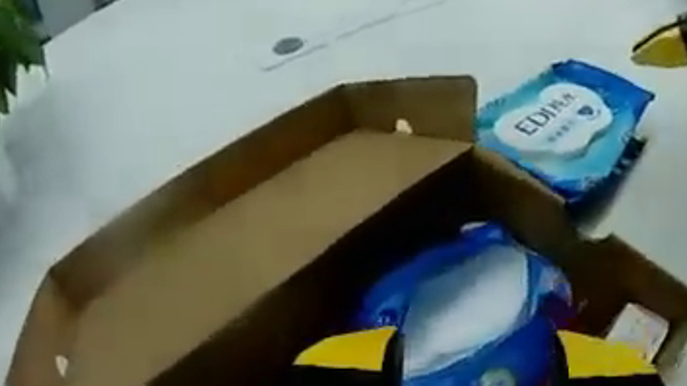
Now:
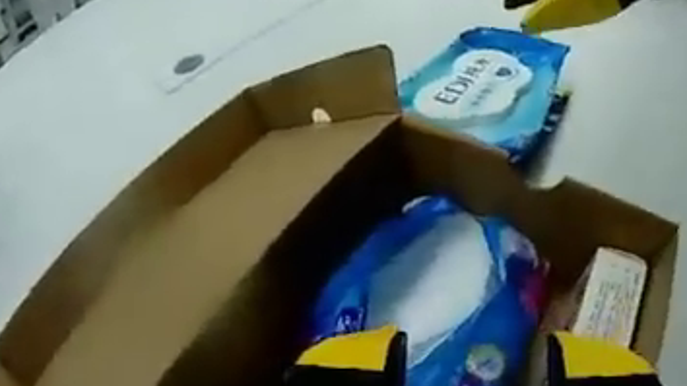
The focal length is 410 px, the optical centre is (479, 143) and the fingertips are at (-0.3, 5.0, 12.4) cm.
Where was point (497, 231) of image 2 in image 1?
[540, 268]
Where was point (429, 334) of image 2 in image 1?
[454, 348]
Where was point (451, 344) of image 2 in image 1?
[471, 360]
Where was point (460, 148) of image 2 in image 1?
[522, 187]
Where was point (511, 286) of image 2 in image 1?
[539, 320]
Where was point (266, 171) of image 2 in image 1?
[344, 169]
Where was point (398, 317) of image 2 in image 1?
[432, 327]
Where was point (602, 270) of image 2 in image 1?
[626, 324]
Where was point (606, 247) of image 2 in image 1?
[636, 304]
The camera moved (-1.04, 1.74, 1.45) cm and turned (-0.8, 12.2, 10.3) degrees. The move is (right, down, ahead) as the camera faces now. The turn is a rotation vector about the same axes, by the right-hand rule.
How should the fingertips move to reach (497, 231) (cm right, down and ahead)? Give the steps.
Same point in image 1: (540, 268)
Lens distortion: too large to triangulate
Estimated depth ≈ 19.5 cm
Right of the camera = (x - centre x) × depth / focal length = (497 - 479) × 19.5 / 410 = 0.9 cm
Down from the camera = (y - centre y) × depth / focal length = (231 - 143) × 19.5 / 410 = 4.2 cm
From the fingertips = (right, down, depth) - fingertips = (0.9, 4.2, 19.5) - (-0.3, 5.0, 12.4) = (1.2, -0.8, 7.1) cm
Between the fingers? no
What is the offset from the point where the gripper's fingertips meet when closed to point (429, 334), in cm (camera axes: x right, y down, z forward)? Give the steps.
Same point in image 1: (454, 348)
Lens distortion: too large to triangulate
Estimated depth ≈ 15.7 cm
Right of the camera ≈ -2.1 cm
Down from the camera ≈ 8.0 cm
From the fingertips = (right, down, depth) - fingertips = (-2.1, 8.0, 15.7) - (-0.3, 5.0, 12.4) = (-1.8, 3.0, 3.3) cm
Between the fingers? no
